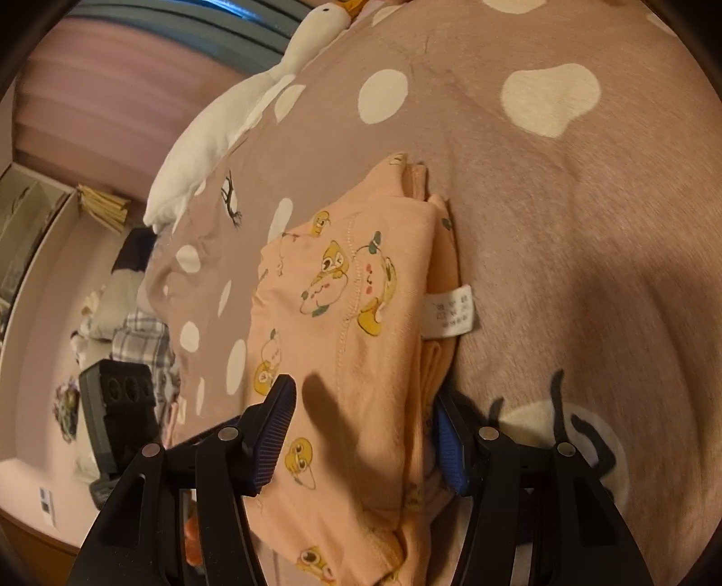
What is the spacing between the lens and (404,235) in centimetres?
11.1

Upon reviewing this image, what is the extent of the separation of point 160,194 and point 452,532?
31.06 inches

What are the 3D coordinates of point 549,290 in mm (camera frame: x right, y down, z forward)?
(66, -7, 81)

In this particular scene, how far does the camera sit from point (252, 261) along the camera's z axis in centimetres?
37.5

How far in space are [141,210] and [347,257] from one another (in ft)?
5.973

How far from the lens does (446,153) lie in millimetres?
142

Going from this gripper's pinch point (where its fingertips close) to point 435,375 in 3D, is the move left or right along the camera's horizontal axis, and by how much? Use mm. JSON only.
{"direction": "right", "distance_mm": 27}

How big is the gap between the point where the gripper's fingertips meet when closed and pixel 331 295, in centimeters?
4.9

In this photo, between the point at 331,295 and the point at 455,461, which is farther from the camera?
the point at 331,295

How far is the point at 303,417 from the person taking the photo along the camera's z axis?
125mm

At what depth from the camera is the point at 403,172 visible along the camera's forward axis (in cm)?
13.9

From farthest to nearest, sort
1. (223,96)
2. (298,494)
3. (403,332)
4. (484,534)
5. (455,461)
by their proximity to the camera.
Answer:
1. (223,96)
2. (298,494)
3. (403,332)
4. (455,461)
5. (484,534)

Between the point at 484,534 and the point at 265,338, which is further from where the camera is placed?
the point at 265,338

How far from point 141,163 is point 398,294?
5.446 ft

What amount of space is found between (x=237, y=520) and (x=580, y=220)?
0.137 m

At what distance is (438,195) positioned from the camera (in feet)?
0.414

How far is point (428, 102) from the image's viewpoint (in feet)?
0.556

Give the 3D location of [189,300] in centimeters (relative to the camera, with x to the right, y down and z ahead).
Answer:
(-38.6, -2.2, 54.7)

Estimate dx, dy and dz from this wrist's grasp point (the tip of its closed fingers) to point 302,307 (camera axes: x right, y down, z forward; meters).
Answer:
(-0.035, -0.038, 0.033)

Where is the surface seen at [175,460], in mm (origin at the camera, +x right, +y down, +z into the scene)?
(-57, 46, 62)

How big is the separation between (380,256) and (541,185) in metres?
0.079

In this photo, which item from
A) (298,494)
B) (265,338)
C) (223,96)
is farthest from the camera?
(223,96)

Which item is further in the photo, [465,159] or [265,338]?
[265,338]

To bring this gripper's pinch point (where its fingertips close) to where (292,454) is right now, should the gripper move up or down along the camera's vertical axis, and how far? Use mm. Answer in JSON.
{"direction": "down", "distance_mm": 36}

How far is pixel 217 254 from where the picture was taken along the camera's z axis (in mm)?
493

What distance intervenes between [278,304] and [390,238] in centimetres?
10.6

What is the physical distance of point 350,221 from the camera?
147mm
